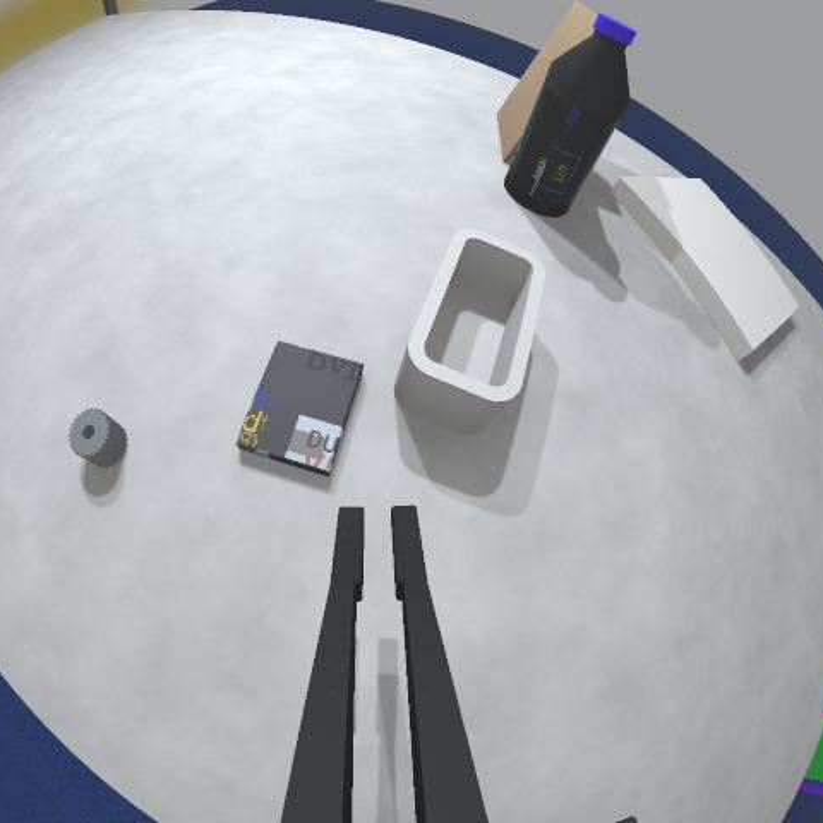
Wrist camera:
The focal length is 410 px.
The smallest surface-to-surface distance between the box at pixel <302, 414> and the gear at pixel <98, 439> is 70 millimetres.
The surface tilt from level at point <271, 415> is 0°.
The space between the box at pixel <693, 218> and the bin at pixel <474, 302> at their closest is 220 millimetres.
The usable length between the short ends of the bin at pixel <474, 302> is 94 millimetres.
